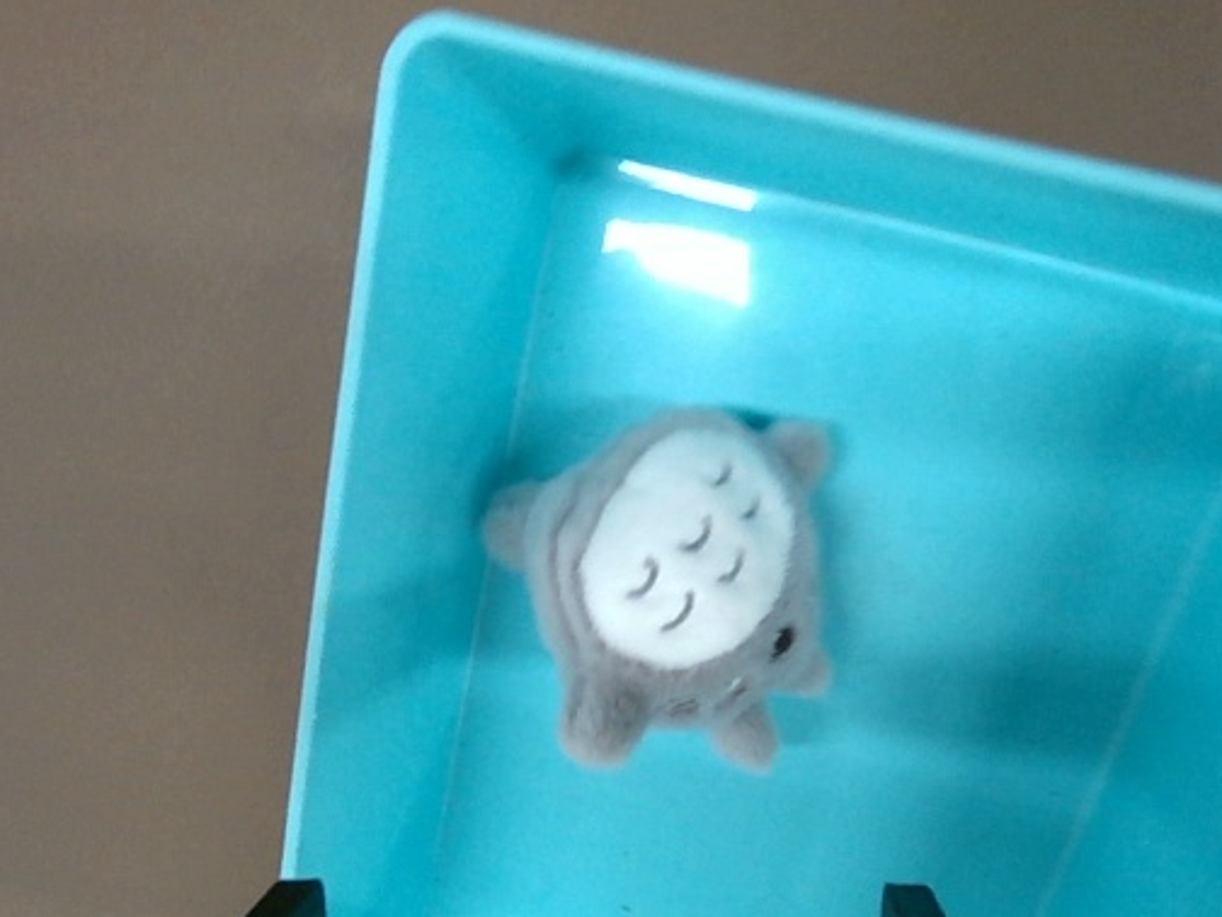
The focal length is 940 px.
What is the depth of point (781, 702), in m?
0.32
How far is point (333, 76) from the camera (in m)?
0.29
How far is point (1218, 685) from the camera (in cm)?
26.1
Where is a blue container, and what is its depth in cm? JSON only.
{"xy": [1126, 401], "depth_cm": 27.8}
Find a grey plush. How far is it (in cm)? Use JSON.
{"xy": [539, 530], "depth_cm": 26.3}
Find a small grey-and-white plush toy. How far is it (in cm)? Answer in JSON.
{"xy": [667, 549], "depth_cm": 25.0}
